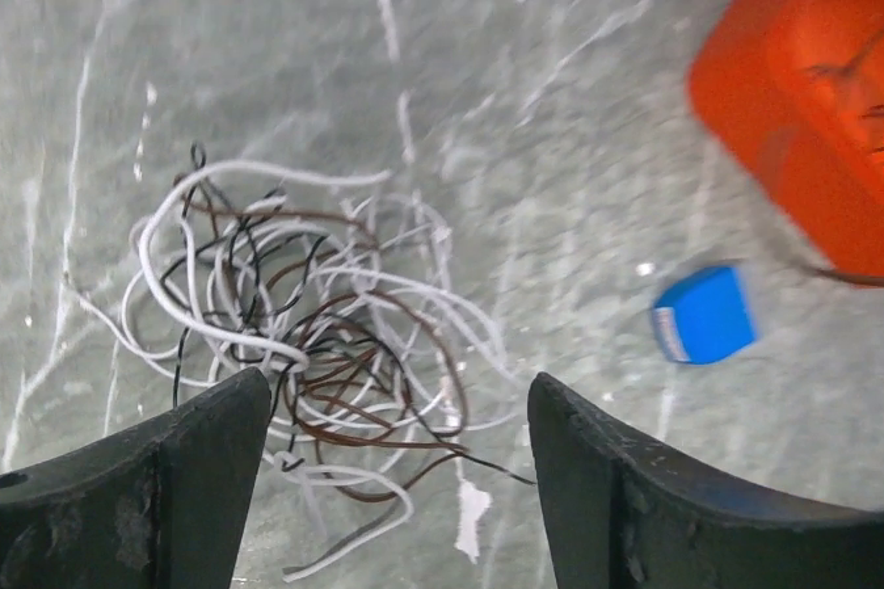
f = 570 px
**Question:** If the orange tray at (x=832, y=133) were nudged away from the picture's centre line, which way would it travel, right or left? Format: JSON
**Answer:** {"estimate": "right"}

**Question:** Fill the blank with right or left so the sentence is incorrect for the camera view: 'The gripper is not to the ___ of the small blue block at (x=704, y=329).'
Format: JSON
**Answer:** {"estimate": "left"}

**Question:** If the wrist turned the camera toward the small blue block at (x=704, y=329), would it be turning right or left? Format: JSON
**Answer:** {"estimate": "right"}

